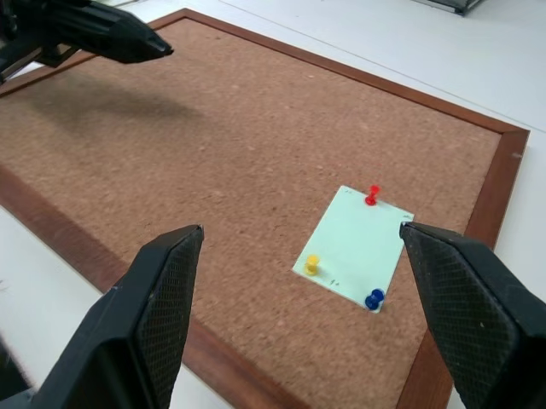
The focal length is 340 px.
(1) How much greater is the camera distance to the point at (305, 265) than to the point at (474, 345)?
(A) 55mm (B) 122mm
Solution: (B) 122mm
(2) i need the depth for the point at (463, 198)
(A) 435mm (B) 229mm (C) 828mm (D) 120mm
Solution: (B) 229mm
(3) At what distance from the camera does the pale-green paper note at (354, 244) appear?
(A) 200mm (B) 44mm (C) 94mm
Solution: (A) 200mm
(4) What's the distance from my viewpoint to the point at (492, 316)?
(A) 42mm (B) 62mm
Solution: (B) 62mm
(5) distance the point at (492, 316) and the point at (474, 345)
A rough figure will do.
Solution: 10mm
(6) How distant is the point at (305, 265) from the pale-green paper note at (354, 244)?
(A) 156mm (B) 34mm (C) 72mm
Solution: (B) 34mm
